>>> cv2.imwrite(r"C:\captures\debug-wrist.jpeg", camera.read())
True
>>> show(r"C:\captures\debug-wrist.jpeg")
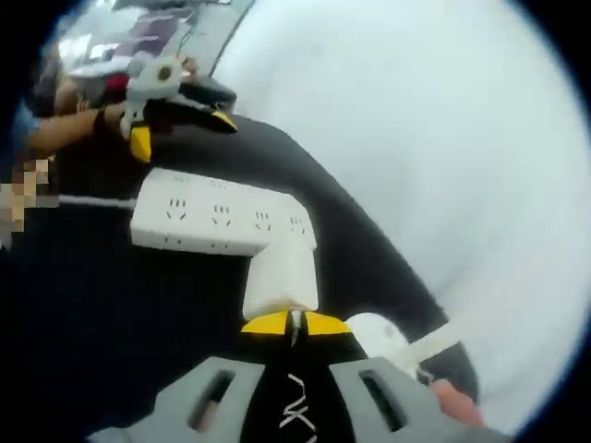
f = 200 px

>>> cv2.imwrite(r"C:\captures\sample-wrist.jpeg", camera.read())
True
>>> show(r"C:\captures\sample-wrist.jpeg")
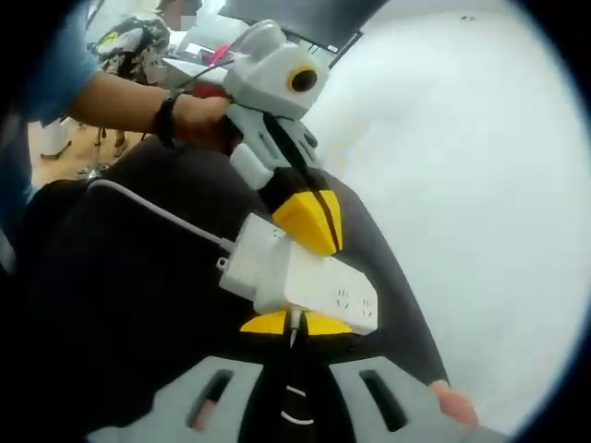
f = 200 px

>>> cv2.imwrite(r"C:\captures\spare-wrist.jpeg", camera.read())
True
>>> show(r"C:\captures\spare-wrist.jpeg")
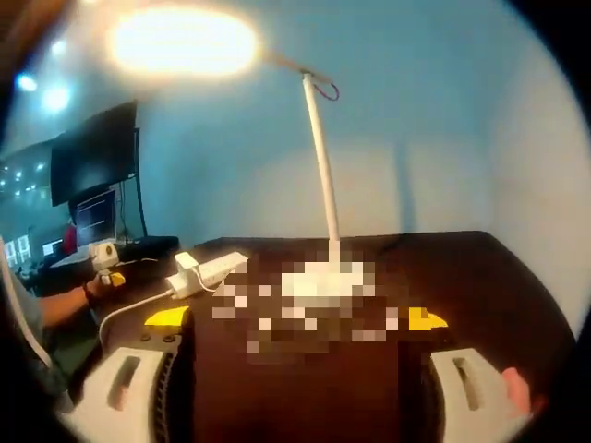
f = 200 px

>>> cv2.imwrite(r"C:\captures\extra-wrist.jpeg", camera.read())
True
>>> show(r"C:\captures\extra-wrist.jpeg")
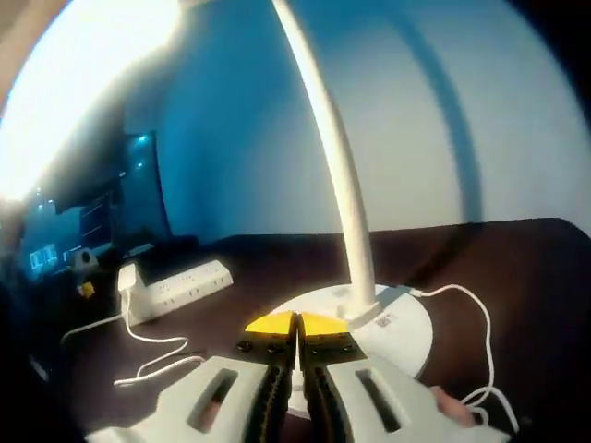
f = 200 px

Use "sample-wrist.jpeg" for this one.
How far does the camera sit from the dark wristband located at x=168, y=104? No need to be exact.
14cm.

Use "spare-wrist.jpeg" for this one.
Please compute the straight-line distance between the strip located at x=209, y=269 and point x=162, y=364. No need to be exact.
38cm.

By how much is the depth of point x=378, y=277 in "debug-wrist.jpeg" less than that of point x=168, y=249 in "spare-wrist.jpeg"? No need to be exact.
101cm.

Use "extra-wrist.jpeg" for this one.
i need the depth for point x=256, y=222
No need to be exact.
77cm.

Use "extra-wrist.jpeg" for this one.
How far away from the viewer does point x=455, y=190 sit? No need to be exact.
30cm.

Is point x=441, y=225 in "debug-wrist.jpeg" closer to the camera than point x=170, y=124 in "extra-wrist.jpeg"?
Yes.

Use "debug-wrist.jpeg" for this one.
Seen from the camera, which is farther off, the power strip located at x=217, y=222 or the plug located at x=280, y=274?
The power strip.

